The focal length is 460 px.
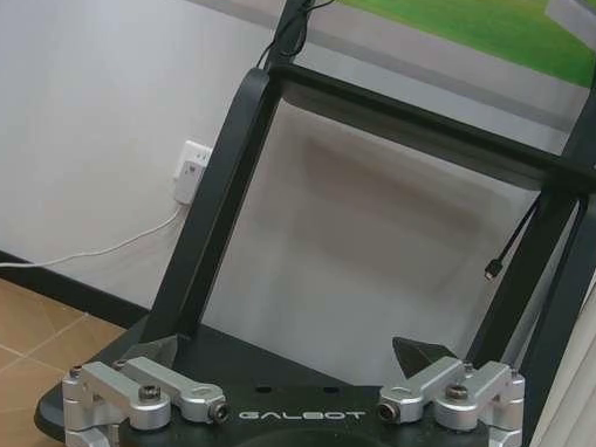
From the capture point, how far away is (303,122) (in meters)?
0.92

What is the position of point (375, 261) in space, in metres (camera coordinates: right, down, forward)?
(0.156, 0.079, 0.944)

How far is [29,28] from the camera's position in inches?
35.78

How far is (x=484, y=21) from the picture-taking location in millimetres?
882

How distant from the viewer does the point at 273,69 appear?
62.7cm

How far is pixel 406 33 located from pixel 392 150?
218 millimetres

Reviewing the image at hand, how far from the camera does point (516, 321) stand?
2.593 feet

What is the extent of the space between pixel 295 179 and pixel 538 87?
482mm

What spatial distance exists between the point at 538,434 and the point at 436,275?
325 millimetres

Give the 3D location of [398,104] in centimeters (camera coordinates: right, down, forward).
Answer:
(12.8, -15.2, 60.5)

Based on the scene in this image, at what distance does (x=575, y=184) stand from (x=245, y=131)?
459mm

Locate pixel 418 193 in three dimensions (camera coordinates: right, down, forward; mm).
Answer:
(236, -57, 925)

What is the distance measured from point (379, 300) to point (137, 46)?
0.71m

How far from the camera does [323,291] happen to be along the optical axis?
956 millimetres

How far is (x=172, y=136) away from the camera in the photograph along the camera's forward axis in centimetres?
92.5

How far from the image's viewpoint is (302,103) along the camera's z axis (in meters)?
0.79

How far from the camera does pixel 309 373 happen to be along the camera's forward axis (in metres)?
0.91

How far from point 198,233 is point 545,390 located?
525 mm
